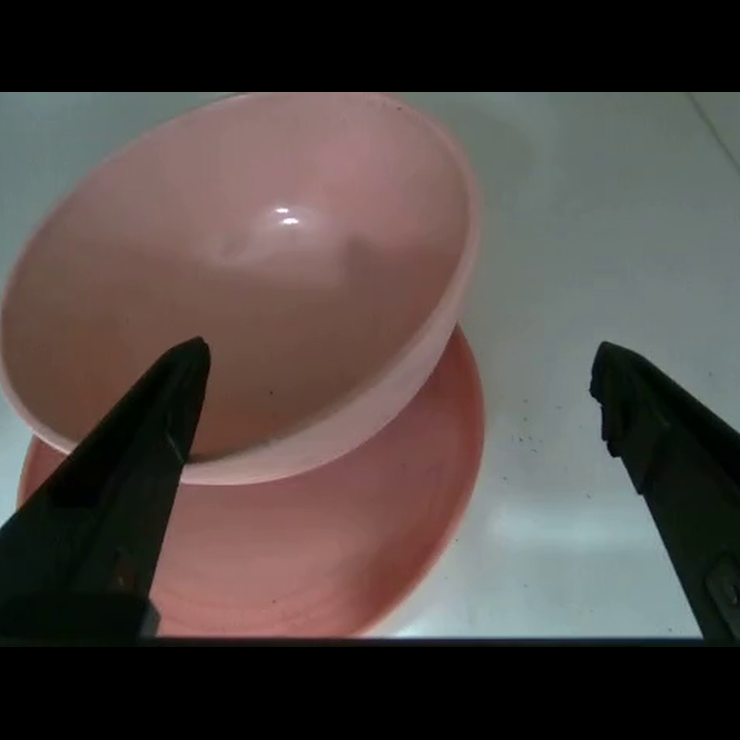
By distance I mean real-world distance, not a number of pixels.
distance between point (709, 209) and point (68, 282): 23.6 centimeters
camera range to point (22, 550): 6.5 centimeters
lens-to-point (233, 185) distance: 18.0 centimeters
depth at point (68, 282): 15.8 centimeters
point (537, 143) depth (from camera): 21.9 centimeters
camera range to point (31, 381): 13.3 centimeters
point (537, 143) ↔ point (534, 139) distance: 0.3 centimeters
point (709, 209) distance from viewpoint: 19.7 centimeters
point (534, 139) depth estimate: 22.1 centimeters
